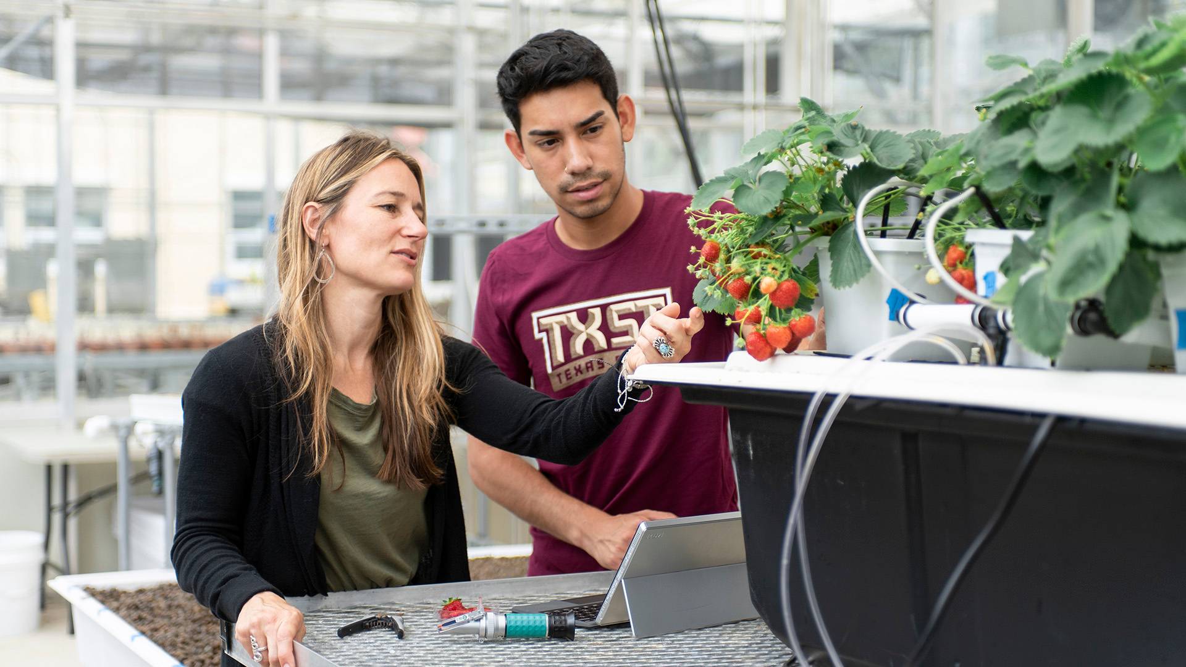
camera to the black cardigan distance pls
In feet, please. Digits only. Answer: 8.7
How far is the black cardigan at pixel x=282, y=508 located from the spot at pixel x=326, y=257, in feet? Digits only. Answer: 1.5
what is distance of the spot at pixel x=279, y=343 to the camera
In feet, please. Digits only. Answer: 9.1
Estimate the distance between the camera and the spot at pixel x=326, y=257. In feet, please. Digits only. Answer: 9.4
